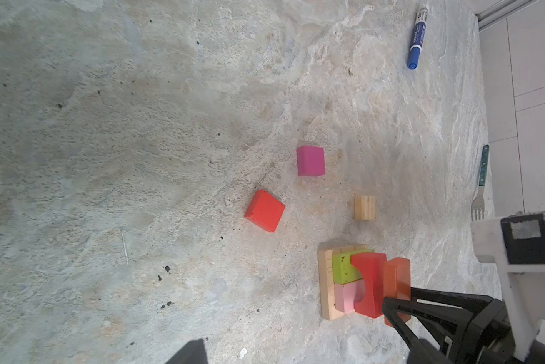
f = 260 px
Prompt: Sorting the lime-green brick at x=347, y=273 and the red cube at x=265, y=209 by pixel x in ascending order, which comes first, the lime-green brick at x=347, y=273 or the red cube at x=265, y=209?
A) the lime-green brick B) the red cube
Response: B

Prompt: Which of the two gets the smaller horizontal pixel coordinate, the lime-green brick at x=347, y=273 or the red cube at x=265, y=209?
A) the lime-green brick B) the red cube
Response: B

